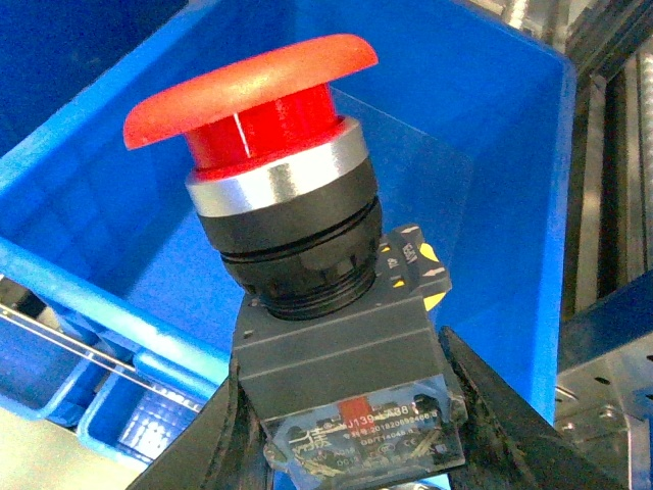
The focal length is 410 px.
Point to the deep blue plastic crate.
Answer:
(510, 143)

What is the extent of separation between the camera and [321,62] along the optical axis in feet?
0.205

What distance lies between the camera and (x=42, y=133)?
0.226 metres

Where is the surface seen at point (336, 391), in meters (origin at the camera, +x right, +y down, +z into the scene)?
(0.002, 0.025, 0.072)

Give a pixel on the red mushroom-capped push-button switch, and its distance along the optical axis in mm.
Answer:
[267,153], 65 mm

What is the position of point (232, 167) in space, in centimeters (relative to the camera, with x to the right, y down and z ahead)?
(-1.5, -1.3, 6.6)

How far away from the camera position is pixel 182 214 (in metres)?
0.402

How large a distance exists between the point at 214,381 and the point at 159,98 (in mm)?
152

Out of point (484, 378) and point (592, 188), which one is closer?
point (484, 378)

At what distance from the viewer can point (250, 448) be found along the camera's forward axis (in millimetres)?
70

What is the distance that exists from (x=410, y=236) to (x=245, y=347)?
1.76 inches

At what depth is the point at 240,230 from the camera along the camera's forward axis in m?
0.067

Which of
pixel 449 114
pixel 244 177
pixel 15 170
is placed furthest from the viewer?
pixel 449 114

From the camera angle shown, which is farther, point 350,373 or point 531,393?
point 531,393

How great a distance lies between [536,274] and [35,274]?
1.024 feet

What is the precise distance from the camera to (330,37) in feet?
0.217

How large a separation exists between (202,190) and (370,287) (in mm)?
36

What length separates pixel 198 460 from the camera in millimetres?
62

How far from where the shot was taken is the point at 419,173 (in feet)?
1.747
